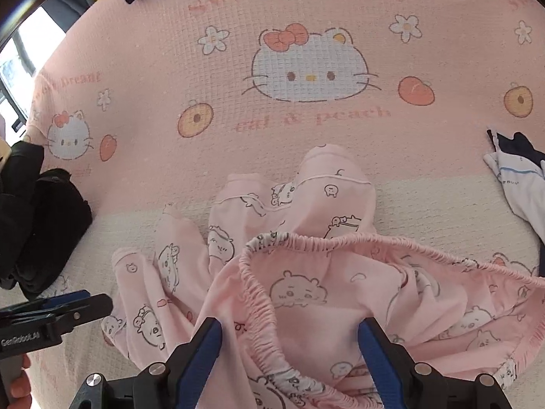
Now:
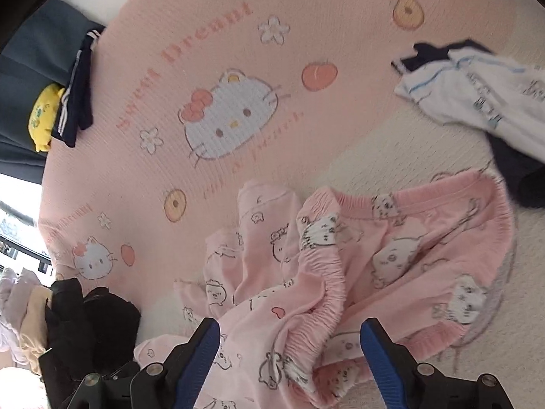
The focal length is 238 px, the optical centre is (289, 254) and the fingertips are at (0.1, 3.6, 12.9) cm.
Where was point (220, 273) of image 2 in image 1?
[239, 227]
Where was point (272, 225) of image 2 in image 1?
[340, 208]
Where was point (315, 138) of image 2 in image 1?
[394, 145]
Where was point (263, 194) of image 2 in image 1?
[346, 170]
